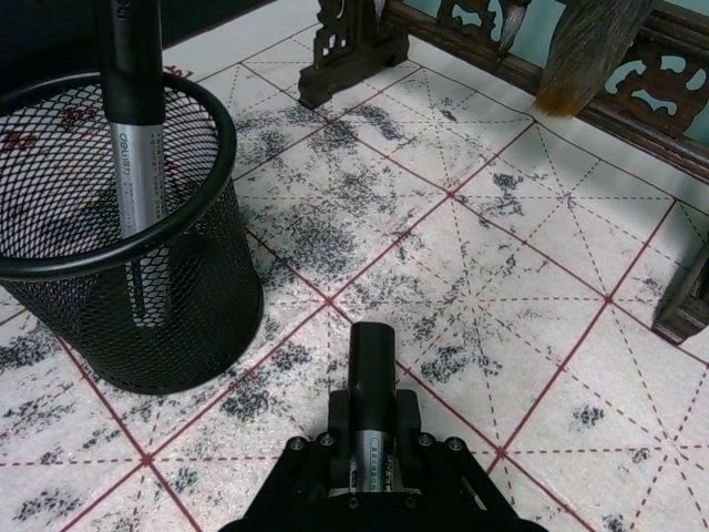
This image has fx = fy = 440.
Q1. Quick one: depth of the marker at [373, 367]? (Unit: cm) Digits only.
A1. 16.4

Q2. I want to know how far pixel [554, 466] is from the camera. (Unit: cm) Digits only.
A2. 17.2

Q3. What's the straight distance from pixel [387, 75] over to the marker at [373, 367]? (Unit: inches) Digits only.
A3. 9.5

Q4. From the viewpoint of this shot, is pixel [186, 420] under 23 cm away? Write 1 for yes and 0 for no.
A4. 1

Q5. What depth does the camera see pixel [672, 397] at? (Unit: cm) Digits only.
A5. 18.9

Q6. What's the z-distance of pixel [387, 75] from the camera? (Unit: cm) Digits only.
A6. 32.3

